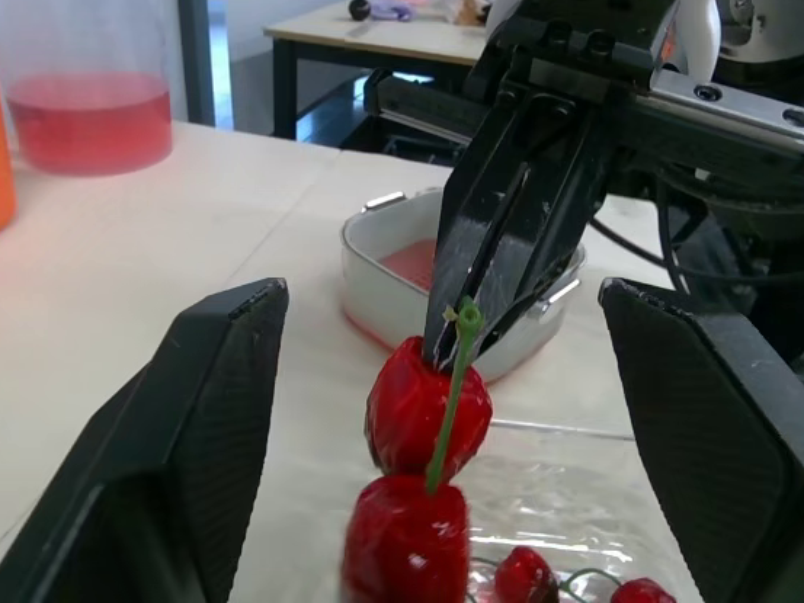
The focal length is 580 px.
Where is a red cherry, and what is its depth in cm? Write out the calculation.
Location: (525, 580)
Edges: (496, 574), (553, 574)
Apparent size = 553 - 496 = 57 px
Physical size ≈ 2.5 cm
Distance = focal length * physical size / apparent size = 580 * 2.5 / 57 = 25.4 cm
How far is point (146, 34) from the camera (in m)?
0.60
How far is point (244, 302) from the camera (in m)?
0.08
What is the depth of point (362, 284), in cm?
38.0
